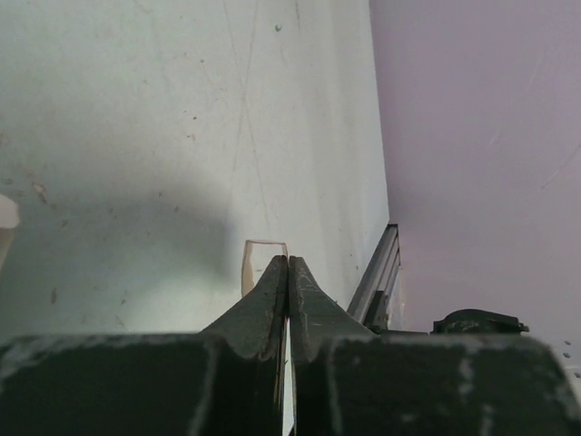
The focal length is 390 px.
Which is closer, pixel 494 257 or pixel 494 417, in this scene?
pixel 494 417

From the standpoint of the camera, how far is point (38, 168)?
0.106 meters

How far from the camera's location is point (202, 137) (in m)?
0.177

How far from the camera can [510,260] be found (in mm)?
649

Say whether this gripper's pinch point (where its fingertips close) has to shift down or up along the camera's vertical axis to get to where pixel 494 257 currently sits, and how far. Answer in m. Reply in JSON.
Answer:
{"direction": "down", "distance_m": 0.049}

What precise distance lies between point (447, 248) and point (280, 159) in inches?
20.36

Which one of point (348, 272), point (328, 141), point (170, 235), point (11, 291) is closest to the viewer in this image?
point (11, 291)

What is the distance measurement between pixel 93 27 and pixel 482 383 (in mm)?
142

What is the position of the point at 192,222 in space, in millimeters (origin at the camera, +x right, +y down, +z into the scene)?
(-42, 2, 167)

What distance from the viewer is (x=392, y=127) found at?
0.644 m

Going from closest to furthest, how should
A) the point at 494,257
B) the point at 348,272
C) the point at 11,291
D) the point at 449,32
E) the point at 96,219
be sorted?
the point at 11,291
the point at 96,219
the point at 348,272
the point at 449,32
the point at 494,257

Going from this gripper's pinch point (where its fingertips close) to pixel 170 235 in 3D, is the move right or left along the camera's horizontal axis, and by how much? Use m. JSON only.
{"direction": "left", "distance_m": 0.046}

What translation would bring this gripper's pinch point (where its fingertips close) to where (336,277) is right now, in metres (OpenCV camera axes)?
(0.043, 0.037, 0.211)

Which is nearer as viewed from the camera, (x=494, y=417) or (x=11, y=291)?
(x=494, y=417)

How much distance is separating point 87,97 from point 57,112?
0.041 ft

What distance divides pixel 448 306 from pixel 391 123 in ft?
1.144

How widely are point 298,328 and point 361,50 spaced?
49.0 cm

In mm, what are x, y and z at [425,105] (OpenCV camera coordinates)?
(214, -178, 617)

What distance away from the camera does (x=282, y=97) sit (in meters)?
0.261

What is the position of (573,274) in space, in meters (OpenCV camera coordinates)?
(0.456, 0.091, 0.621)

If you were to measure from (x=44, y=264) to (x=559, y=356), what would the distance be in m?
0.409

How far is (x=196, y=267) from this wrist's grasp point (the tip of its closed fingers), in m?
0.044

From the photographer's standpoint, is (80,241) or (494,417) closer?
(494,417)

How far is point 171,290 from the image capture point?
0.502ft

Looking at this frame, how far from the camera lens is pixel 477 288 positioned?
0.684 meters

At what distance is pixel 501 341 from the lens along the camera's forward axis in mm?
34

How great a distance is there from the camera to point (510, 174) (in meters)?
0.607
